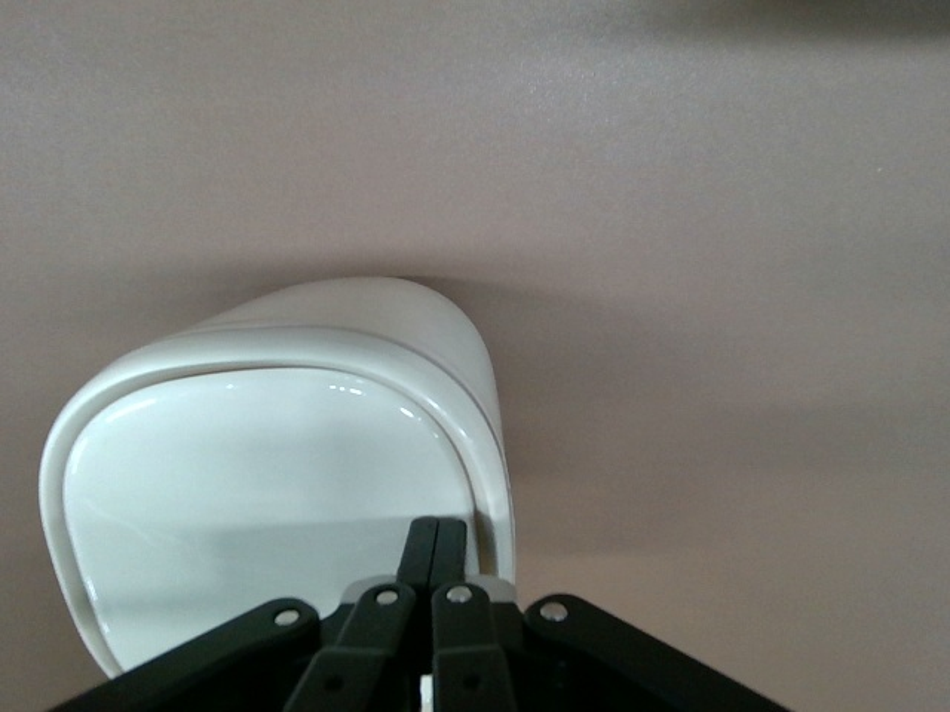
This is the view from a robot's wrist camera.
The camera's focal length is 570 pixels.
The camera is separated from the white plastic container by 13.7 cm.
